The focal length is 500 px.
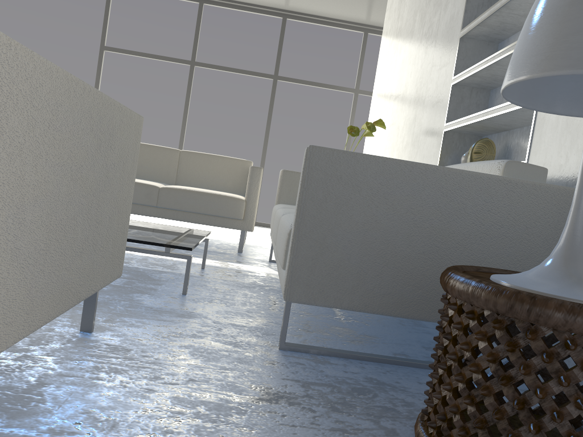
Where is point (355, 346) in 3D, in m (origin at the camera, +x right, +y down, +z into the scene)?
(0.20, 0.41, 1.61)

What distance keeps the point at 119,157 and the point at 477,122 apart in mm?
1784

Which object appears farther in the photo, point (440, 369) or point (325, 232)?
point (325, 232)

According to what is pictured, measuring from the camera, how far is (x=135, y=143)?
4.24 feet

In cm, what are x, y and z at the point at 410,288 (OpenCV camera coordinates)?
(33, 20, 142)

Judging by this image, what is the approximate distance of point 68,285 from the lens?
3.15ft

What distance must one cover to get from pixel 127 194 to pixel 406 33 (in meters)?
3.25

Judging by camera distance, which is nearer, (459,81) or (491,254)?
(491,254)

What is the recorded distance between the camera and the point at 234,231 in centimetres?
483

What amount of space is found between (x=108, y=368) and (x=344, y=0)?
4.94 m

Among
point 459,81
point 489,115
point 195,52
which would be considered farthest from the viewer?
point 195,52

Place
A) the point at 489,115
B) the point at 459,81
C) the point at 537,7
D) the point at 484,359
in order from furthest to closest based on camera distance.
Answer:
1. the point at 459,81
2. the point at 489,115
3. the point at 537,7
4. the point at 484,359

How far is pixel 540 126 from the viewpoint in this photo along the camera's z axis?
5.81 ft

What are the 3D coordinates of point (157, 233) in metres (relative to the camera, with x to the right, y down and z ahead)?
(-0.58, 0.06, 2.20)

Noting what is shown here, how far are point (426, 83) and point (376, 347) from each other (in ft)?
6.89

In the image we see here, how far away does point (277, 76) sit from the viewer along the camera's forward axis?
230 inches

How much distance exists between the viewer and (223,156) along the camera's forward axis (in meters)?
3.94

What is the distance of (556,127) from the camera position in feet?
5.48

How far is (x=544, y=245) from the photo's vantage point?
1432mm

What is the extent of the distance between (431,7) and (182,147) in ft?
11.0

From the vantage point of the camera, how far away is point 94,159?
1.00m

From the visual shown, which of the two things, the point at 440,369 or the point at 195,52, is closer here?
the point at 440,369

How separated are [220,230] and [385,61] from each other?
216 cm
